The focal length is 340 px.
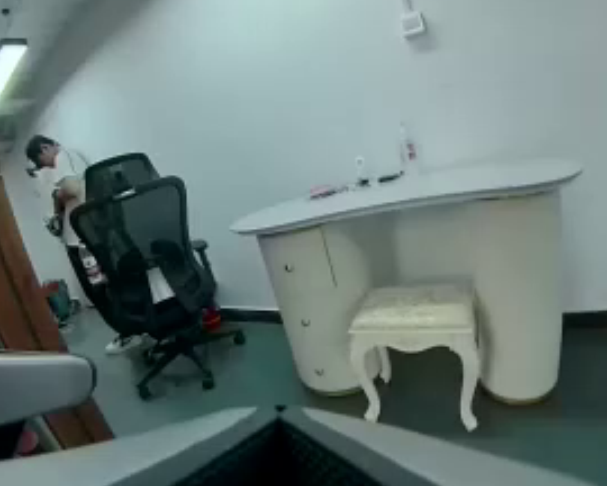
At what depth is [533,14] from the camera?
935 mm

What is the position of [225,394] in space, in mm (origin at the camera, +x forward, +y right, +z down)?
(1472, -354, 709)

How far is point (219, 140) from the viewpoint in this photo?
173.4cm

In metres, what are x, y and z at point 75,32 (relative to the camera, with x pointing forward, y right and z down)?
(2.068, -1.752, -1.662)

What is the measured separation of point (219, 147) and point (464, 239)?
128.3 centimetres

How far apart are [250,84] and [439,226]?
42.81 inches

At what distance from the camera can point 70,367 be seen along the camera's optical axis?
132mm

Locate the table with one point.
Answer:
(421,210)

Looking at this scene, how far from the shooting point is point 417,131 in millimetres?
1275

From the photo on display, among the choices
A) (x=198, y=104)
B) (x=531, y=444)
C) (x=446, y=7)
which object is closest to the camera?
(x=531, y=444)

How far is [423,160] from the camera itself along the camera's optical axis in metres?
1.30

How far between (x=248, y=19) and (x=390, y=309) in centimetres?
143.8

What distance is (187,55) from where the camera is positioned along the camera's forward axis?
166.6 centimetres

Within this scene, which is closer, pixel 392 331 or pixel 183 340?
pixel 392 331

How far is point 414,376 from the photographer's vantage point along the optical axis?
49.93 inches

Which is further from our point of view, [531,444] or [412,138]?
[412,138]

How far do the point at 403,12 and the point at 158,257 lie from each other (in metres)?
1.45

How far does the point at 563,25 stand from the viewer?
2.957ft

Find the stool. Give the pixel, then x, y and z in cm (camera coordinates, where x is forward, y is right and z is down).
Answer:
[417,329], at (91.4, 31.8, 24.0)
